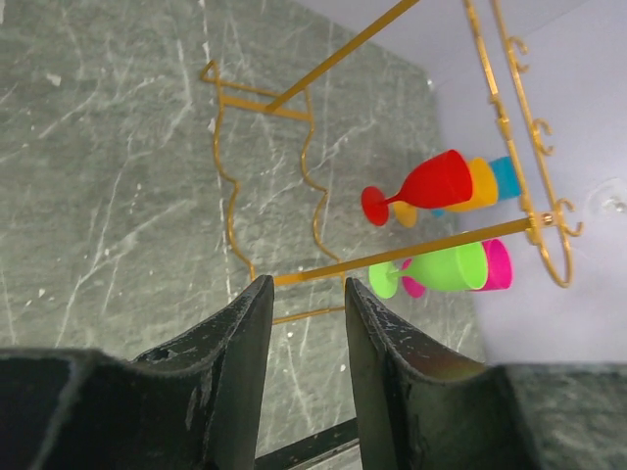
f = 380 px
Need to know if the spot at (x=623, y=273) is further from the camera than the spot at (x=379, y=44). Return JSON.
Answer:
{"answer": false}
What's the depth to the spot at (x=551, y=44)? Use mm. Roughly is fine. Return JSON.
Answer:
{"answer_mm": 786}
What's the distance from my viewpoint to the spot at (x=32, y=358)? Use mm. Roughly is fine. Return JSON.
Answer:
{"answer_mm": 33}
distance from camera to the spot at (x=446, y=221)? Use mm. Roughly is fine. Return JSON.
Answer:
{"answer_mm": 851}
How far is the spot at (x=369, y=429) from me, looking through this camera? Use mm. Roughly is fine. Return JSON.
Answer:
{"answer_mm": 96}
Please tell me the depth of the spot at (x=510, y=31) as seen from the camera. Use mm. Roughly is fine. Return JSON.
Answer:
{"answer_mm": 813}
